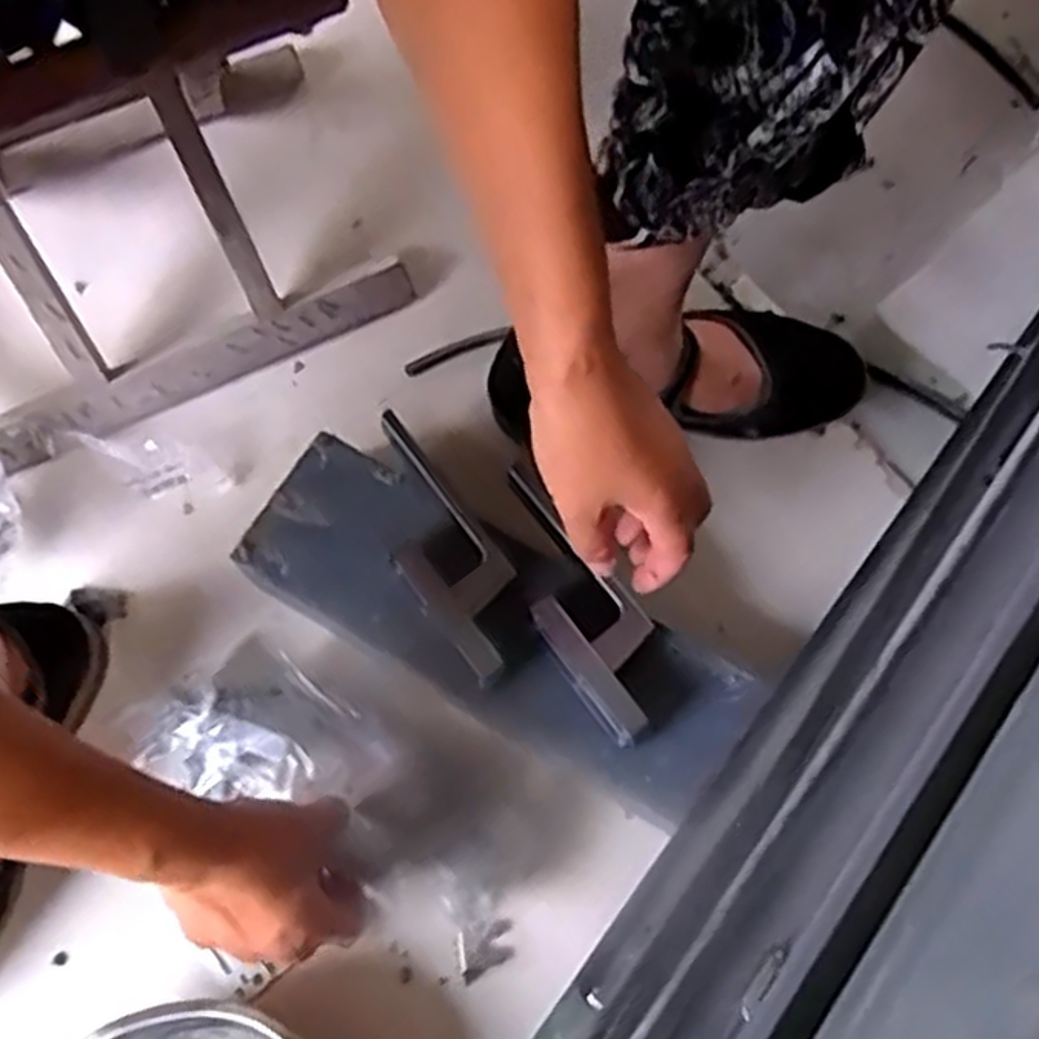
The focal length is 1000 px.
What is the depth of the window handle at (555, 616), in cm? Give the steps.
Edge pixels: (513, 464), (632, 744)
Real size ≈ 17.9 cm
Size in the image = √((632 - 513)² + (744 - 464)²) = 304 px
Distance = focal length · real size / size in the image = 1000 · 17.9 / 304 = 58.9 cm
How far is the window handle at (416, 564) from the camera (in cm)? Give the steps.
Edge pixels: (386, 411), (488, 684)
Real size ≈ 17.4 cm
Size in the image = √((488 - 386)² + (684 - 411)²) = 291 px
Distance = focal length · real size / size in the image = 1000 · 17.4 / 291 = 59.8 cm
